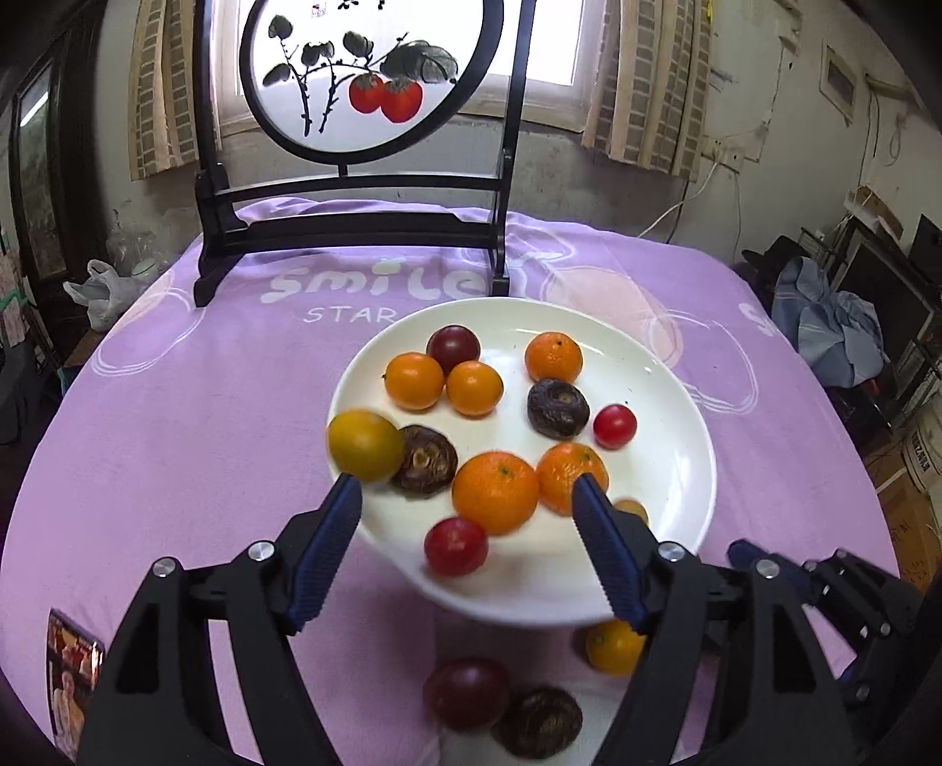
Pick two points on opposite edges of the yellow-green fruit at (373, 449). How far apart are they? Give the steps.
Physical size ~ 4.1 cm
Edges: (327, 429), (401, 461)
Apparent size = sqrt((401 - 327)**2 + (461 - 429)**2) = 81 px
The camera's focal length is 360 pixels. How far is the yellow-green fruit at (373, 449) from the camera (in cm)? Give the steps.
Depth = focal length * physical size / apparent size = 360 * 4.1 / 81 = 18.2 cm
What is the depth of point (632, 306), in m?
0.360
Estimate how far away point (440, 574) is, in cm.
15.6
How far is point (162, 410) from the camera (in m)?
0.221
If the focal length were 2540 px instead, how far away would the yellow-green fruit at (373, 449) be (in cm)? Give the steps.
Depth = focal length * physical size / apparent size = 2540 * 4.1 / 81 = 128.6 cm
